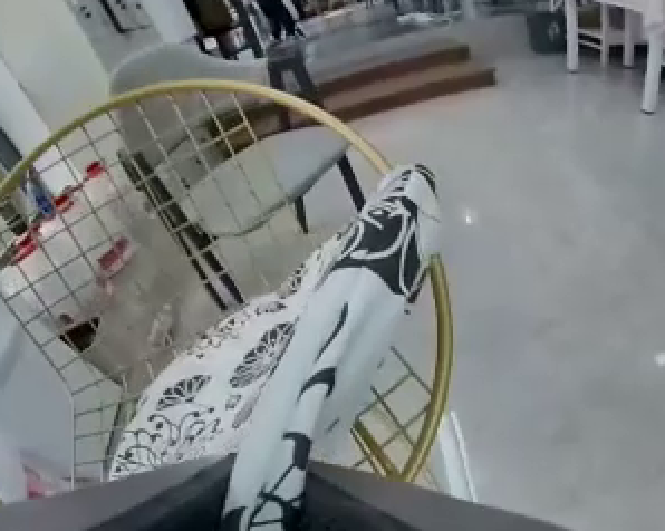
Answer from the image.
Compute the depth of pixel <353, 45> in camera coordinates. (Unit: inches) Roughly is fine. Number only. 97
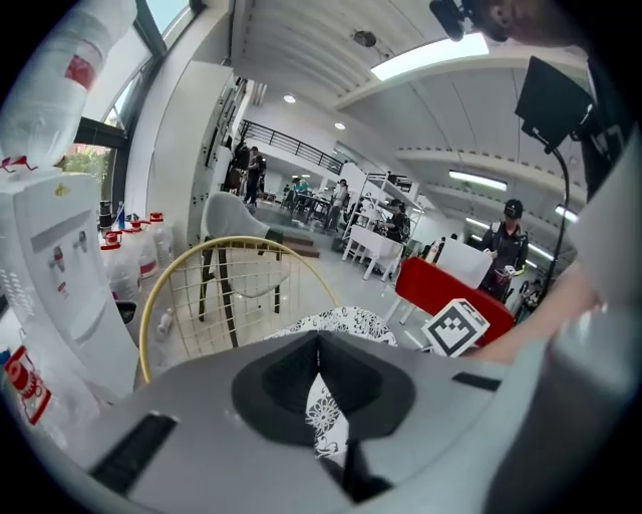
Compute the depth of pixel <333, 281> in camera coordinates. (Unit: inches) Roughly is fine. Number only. 80
